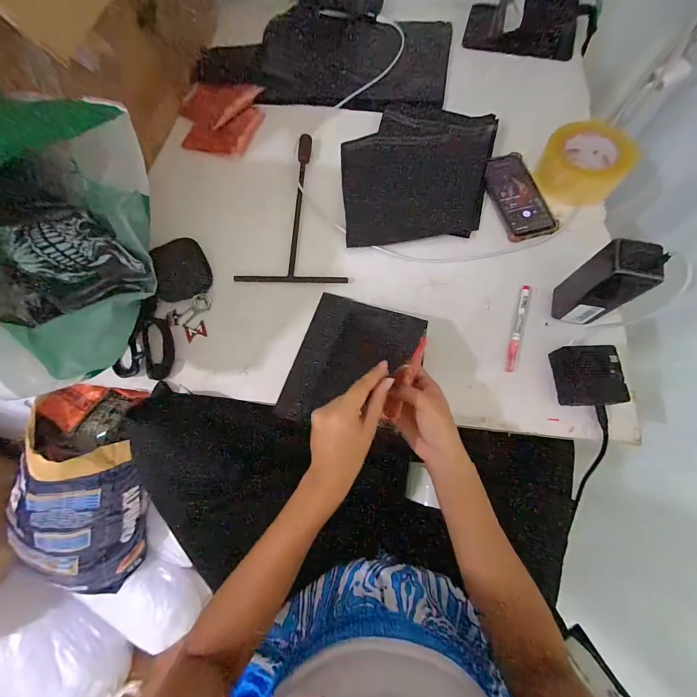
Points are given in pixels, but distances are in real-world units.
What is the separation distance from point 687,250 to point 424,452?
0.66 m

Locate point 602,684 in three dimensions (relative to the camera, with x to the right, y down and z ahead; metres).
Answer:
(0.333, 0.441, 0.426)

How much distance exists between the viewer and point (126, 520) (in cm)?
88.5

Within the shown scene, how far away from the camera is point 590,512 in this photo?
585 millimetres

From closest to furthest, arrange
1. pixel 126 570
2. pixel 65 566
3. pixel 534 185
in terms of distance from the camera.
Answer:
pixel 534 185 < pixel 65 566 < pixel 126 570

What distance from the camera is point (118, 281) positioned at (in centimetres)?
42.6

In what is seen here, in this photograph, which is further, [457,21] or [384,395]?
[457,21]

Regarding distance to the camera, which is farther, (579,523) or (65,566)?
(65,566)

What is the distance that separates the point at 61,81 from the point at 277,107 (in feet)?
1.13

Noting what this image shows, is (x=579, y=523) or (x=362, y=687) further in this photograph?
(x=579, y=523)

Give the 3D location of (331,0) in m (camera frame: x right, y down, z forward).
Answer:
(-0.039, -0.757, 0.699)

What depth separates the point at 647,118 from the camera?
2.163 ft

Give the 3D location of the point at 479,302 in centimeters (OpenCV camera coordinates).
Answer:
(19.9, -7.1, 49.4)

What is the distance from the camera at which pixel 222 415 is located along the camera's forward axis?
440 millimetres

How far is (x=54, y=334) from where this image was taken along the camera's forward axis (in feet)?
1.20

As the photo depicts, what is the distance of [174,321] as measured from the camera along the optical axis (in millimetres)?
484

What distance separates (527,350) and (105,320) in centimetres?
56.9

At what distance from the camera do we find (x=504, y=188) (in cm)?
53.9

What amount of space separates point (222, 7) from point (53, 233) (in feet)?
2.18

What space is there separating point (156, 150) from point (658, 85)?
3.173 feet

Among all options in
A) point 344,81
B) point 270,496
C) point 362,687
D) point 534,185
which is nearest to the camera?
point 362,687

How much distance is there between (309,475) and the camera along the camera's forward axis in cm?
32.6

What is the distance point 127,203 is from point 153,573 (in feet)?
3.83
